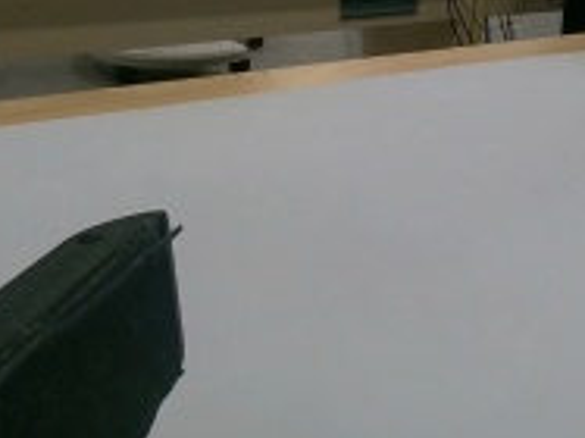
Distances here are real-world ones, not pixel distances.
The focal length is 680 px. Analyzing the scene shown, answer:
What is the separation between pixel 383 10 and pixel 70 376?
164.1 cm

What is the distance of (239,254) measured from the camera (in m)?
0.29

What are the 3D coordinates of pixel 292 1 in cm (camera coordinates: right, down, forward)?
(0.3, -48.5, 152.6)

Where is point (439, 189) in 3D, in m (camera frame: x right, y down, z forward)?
(0.075, -0.015, 0.341)

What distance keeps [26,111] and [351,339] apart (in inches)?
12.77

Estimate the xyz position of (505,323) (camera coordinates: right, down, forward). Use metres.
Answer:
(0.080, 0.040, 0.249)

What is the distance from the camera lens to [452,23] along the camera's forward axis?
169.6 cm

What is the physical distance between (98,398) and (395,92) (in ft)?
1.32

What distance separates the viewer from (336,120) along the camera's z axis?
415 mm

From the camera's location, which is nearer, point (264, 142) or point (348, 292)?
point (348, 292)

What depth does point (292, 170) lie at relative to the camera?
14.15 inches

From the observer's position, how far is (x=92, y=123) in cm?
41.2

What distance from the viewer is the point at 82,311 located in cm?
7.5

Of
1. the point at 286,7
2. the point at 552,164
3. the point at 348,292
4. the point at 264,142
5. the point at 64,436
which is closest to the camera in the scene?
the point at 64,436

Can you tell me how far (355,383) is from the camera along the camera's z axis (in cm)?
22.8

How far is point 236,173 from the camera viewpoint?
35.8cm

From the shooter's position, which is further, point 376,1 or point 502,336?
point 376,1

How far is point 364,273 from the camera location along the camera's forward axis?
280 millimetres

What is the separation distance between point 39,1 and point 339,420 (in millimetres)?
1333

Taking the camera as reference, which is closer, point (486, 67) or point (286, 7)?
point (486, 67)

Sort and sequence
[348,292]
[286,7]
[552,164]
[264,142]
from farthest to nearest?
[286,7]
[264,142]
[552,164]
[348,292]
